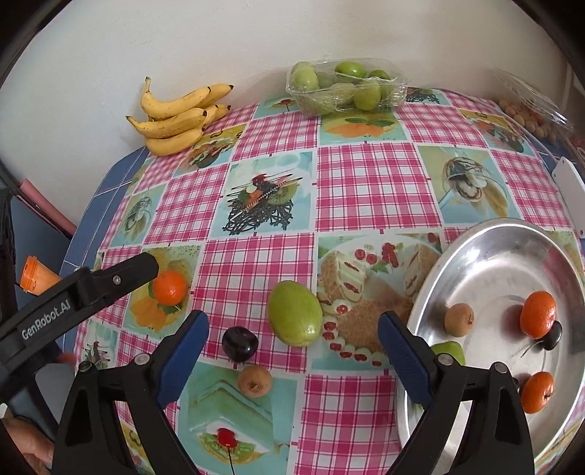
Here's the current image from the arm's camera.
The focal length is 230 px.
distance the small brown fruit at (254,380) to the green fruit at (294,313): 6 centimeters
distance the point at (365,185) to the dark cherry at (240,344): 19 centimeters
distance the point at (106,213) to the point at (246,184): 38 centimeters
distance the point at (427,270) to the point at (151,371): 19 centimeters
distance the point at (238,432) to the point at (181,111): 48 centimeters
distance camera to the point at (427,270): 16 centimeters
